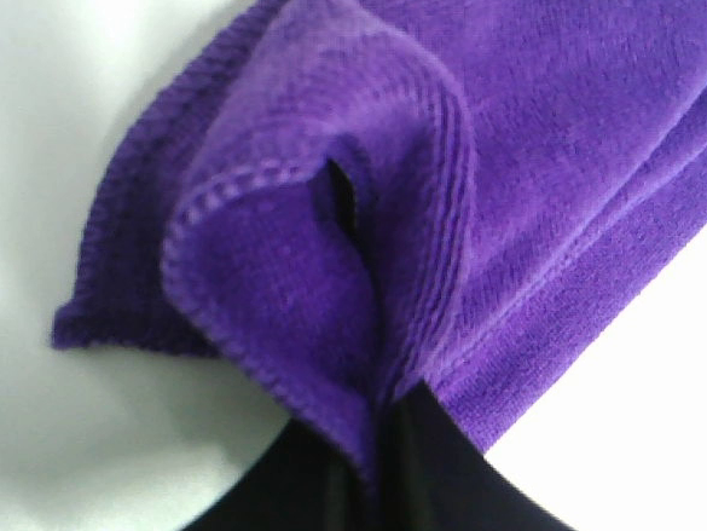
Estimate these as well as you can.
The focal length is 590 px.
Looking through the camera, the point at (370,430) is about 9.3 centimeters away.
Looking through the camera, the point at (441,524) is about 6.6 centimeters away.
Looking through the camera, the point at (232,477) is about 11.5 centimeters away.
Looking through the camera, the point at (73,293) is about 9.4 centimeters away.
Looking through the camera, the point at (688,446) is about 21.2 centimeters away.
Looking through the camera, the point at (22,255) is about 8.9 centimeters away.
